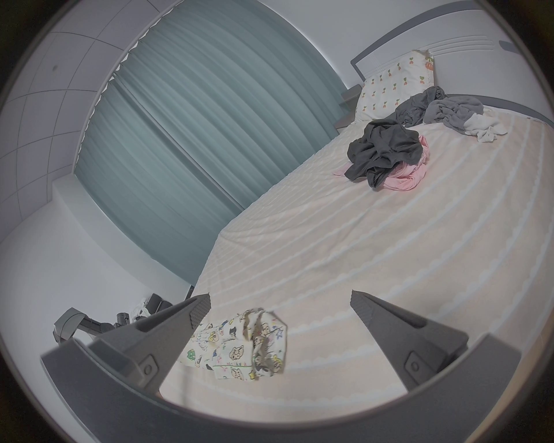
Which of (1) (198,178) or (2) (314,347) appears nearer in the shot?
(2) (314,347)

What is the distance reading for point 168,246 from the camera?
1799 millimetres

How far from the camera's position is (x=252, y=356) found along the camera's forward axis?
26.3cm

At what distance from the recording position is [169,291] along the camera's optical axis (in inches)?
70.90

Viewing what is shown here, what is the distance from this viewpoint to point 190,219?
5.475 ft

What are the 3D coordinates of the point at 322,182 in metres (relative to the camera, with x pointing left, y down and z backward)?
(-0.225, -0.192, -0.697)

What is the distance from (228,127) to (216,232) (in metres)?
1.195

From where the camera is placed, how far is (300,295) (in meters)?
0.348

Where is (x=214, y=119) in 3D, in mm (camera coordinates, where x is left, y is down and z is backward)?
(587, -980, -1188)

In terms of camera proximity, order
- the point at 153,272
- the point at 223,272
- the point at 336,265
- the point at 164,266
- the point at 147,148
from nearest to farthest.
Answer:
the point at 336,265 < the point at 223,272 < the point at 147,148 < the point at 153,272 < the point at 164,266

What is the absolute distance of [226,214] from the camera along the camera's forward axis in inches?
65.24

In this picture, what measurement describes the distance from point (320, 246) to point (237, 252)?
21.22 inches

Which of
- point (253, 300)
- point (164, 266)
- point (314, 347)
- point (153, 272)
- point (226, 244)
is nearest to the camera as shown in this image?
point (314, 347)

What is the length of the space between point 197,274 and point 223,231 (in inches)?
46.43

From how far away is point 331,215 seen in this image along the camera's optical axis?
1.586 feet

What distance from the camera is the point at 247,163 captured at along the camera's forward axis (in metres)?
1.431

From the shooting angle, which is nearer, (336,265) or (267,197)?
(336,265)

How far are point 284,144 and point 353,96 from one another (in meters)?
0.840

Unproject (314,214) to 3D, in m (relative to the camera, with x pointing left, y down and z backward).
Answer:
(-0.145, -0.028, -0.559)

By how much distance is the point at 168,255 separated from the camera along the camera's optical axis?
1.871 m

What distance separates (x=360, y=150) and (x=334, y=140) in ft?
2.327

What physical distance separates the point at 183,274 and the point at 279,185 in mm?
2073

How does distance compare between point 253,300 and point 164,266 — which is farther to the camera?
point 164,266
